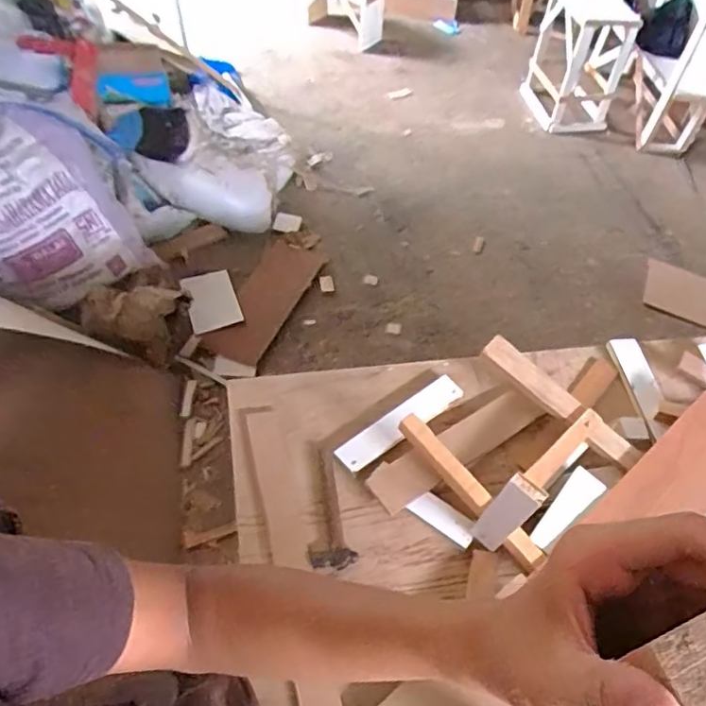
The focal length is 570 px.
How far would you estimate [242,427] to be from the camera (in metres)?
0.92

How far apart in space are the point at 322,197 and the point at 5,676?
232.3 centimetres

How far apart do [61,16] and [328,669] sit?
7.600 feet

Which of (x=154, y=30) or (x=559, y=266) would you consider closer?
(x=559, y=266)

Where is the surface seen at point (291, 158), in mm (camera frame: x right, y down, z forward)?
(-219, -769, 2495)

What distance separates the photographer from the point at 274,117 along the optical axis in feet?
8.75

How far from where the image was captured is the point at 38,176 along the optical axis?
1.75 m

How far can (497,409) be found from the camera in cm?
95.0

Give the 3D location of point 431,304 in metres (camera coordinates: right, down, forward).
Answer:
(0.310, -0.167, 2.137)

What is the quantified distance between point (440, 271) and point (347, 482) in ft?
4.95

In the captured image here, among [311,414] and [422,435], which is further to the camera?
[311,414]

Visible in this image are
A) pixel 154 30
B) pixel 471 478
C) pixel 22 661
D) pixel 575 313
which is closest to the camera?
pixel 22 661

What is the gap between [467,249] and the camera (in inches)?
90.68

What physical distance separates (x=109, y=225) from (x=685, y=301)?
2077mm

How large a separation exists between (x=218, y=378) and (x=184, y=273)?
19.86 inches

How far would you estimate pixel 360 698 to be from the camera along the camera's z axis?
0.66 meters

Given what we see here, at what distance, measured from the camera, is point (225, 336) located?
210.0 cm

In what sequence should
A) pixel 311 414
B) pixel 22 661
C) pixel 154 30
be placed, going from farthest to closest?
pixel 154 30 > pixel 311 414 > pixel 22 661

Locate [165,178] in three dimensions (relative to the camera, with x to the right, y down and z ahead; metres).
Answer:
(-0.618, -0.583, 2.186)

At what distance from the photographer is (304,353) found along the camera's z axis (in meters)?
2.00

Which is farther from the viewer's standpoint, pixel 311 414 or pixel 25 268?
pixel 25 268

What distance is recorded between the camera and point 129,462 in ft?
5.49

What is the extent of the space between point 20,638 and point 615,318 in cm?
228.6
